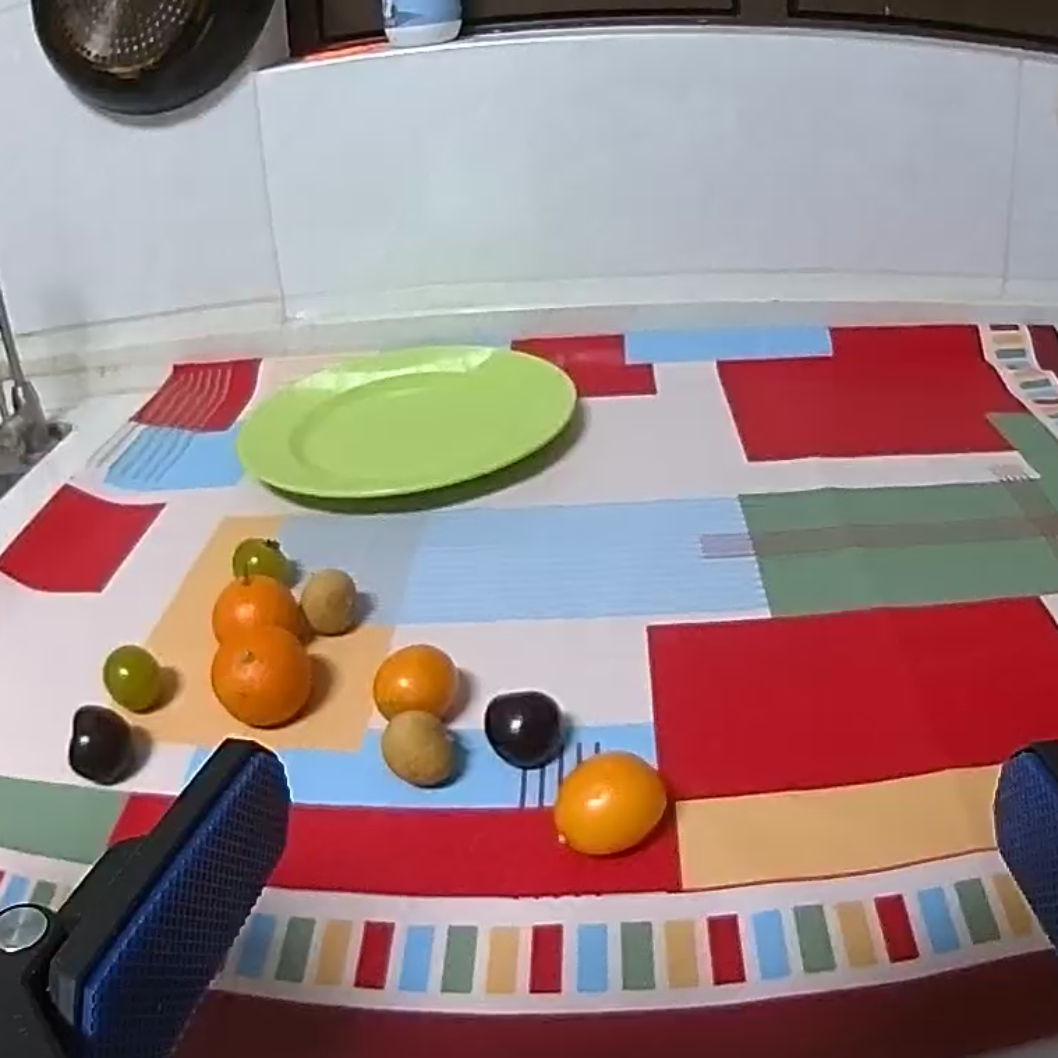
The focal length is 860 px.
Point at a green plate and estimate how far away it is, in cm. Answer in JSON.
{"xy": [417, 420], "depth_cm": 55.0}
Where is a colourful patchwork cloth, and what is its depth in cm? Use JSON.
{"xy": [820, 572], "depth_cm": 39.9}
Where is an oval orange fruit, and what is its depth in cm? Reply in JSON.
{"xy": [262, 678], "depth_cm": 29.8}
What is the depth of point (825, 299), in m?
0.641
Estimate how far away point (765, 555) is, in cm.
41.3
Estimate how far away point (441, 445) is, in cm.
52.0
